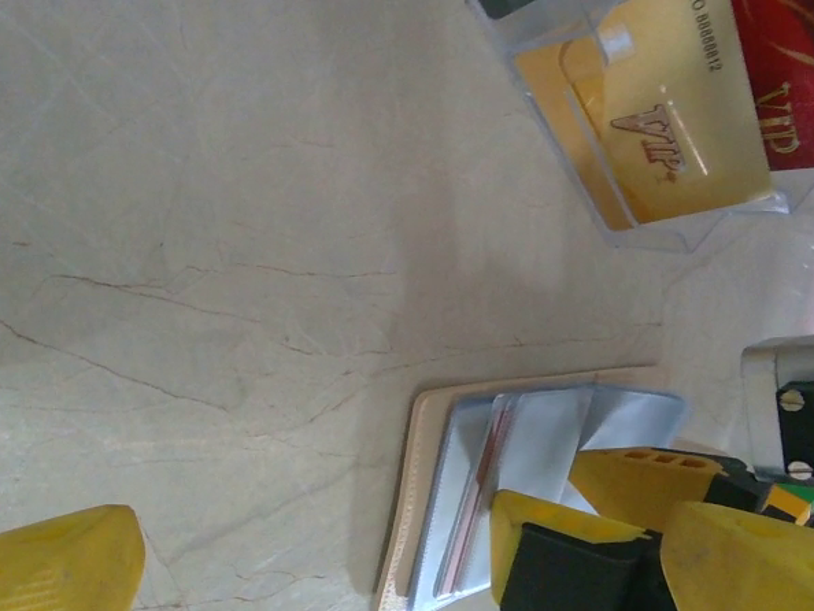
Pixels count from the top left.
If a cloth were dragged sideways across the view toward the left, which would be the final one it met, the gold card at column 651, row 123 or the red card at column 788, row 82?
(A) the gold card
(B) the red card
(A)

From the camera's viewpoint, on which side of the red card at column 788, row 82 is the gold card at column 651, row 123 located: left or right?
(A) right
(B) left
(B)

